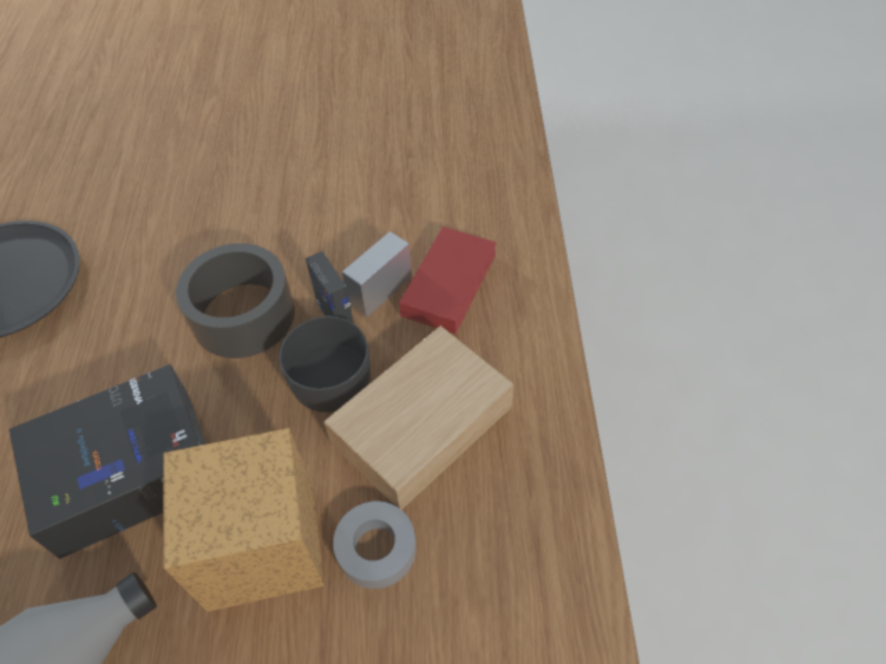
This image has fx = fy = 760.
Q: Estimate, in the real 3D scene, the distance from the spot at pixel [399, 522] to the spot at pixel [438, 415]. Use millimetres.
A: 88
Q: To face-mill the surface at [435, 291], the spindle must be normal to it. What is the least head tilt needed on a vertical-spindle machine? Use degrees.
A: 0
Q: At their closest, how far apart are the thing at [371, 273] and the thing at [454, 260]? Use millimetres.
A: 10
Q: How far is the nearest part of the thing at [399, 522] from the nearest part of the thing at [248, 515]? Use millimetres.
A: 12
